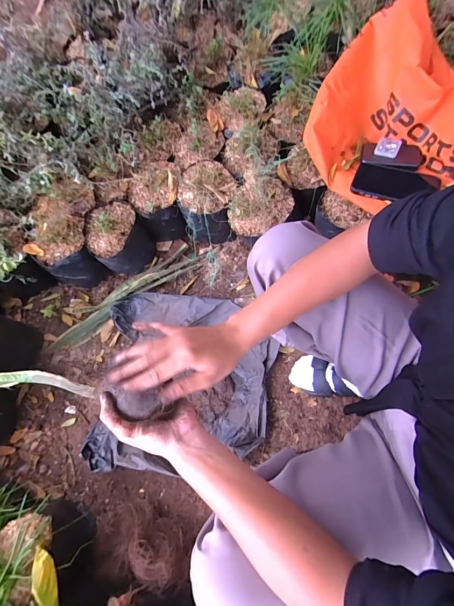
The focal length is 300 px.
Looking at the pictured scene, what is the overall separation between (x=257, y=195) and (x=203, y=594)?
663 millimetres

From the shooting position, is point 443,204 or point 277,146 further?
point 277,146

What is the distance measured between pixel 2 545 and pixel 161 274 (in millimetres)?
655

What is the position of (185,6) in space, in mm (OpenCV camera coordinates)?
(-112, -805, 816)

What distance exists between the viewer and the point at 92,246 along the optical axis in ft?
2.523

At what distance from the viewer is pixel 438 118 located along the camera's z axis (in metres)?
0.578

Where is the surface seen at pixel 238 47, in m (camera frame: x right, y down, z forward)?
(0.030, -0.689, 0.810)

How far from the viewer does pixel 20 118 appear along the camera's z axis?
781mm

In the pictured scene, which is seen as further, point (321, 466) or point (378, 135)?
point (378, 135)

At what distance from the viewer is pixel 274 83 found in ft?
2.517

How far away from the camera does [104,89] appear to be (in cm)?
77.1

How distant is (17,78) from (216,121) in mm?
529

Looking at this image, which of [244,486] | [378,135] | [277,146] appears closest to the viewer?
[244,486]

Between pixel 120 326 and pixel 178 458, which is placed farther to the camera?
pixel 120 326

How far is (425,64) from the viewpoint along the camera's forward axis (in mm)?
545

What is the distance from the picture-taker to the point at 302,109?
70.8 centimetres

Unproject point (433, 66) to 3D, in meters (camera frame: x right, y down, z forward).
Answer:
(0.381, -0.437, 0.555)

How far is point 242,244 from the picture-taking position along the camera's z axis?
85.8 centimetres

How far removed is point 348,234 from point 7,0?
1.818m

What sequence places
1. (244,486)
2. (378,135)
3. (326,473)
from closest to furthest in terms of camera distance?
(244,486) < (326,473) < (378,135)

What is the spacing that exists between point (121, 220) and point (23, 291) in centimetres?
36.4

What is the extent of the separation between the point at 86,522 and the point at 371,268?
804 millimetres

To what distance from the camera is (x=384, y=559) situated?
312mm
